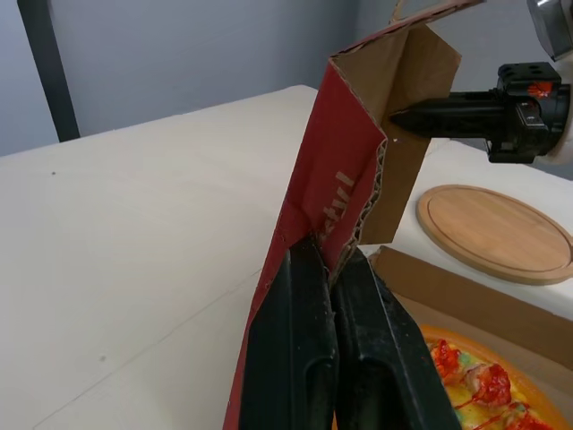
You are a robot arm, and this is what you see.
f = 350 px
What is the depth value of the surface at (394, 318)? Tell me briefly.
Answer:
It's roughly 6.5 cm from the lens.
Which is nearer to us in this shot, the surface at (414, 301) or the surface at (172, 346)? Tell me briefly.
Answer:
I'd say the surface at (172, 346).
Between the surface at (474, 313) and the surface at (394, 318), what's the distance? Tell me briefly.
Answer:
That's roughly 30.0 cm.
Tell which is farther away: the surface at (345, 272) or the surface at (454, 207). Tell me briefly.
Answer:
The surface at (454, 207) is further away.
Please determine how far apart the surface at (414, 301) and the surface at (172, 346) are. Tell me briefly.
Answer:
It's about 22.1 cm.
How much distance separates the camera from the surface at (474, 313)? Tell me briefly.
Answer:
The surface at (474, 313) sits about 31.5 cm away.
What is the distance between the camera and the surface at (499, 225)? Tell me briefly.
Answer:
45.9 cm or so.
Give an estimate of the distance between the surface at (499, 225) and the surface at (345, 272). Tell me briefly.
Answer:
Looks like 47.0 cm.
